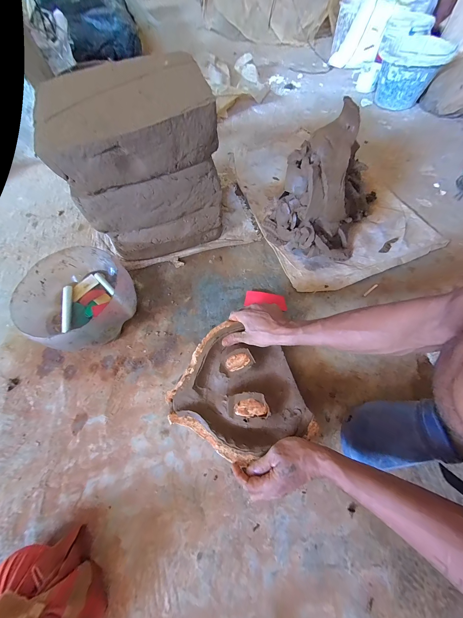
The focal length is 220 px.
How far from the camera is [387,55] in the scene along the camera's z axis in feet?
2.72

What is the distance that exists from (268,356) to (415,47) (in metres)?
1.33

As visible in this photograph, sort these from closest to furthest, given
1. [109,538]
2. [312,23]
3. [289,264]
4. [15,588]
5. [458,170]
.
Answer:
1. [15,588]
2. [109,538]
3. [289,264]
4. [458,170]
5. [312,23]

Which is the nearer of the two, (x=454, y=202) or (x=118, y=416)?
(x=118, y=416)

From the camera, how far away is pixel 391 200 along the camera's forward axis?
706 mm

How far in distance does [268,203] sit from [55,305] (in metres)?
0.69

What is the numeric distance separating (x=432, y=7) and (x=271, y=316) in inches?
62.31

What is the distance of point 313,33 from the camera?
4.298ft

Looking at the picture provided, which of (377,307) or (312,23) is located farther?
(312,23)

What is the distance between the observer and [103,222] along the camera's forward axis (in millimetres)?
487

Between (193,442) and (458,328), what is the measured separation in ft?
1.55

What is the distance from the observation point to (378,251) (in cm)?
62.0

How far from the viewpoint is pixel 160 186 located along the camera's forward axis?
0.46 meters

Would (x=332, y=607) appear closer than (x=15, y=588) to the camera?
No

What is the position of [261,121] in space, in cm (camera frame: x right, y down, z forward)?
(12.9, -81.6, 96.7)

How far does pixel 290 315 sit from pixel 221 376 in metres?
0.23

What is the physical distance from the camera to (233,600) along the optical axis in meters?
0.35

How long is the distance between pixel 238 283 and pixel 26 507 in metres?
0.63

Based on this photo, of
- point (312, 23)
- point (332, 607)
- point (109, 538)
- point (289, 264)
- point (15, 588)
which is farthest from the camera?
point (312, 23)

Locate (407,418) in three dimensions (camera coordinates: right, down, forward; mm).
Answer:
(313, 194, 394)

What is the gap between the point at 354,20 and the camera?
1068mm

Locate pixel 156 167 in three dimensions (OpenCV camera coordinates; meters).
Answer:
(-0.144, -0.269, 0.423)

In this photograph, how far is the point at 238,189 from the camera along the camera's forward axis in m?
0.76
